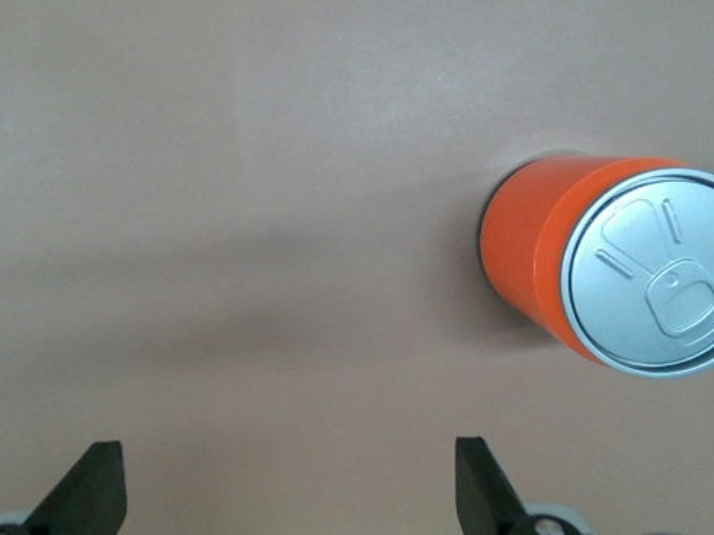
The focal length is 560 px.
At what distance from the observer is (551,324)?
19.39 inches

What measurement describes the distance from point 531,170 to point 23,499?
70.4 centimetres

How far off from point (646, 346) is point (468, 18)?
368 mm

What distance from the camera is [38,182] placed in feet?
1.961

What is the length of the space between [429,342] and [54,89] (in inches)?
19.73

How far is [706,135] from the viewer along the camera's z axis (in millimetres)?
628

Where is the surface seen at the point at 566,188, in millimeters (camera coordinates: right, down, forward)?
(176, -67, 480)

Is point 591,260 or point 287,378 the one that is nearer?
point 591,260

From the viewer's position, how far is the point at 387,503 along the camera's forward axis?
0.700 m

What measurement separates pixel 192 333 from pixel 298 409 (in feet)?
0.502

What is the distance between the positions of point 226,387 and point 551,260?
0.396 metres

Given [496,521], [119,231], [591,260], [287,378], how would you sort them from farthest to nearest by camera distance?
[287,378] → [119,231] → [591,260] → [496,521]

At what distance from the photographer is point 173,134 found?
0.596 m

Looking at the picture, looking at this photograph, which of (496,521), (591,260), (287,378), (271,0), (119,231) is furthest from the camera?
(287,378)

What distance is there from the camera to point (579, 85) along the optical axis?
23.99 inches

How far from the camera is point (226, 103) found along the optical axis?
593 mm

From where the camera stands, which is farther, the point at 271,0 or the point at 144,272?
the point at 144,272

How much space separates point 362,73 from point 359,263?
0.682ft

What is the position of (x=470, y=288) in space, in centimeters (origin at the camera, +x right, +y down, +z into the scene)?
(12.8, 2.4, 65.0)

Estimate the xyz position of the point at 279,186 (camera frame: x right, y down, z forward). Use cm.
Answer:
(-8.5, -8.9, 61.4)

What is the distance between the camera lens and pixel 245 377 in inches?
25.88

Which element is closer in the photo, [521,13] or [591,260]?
[591,260]

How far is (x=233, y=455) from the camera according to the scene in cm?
67.6
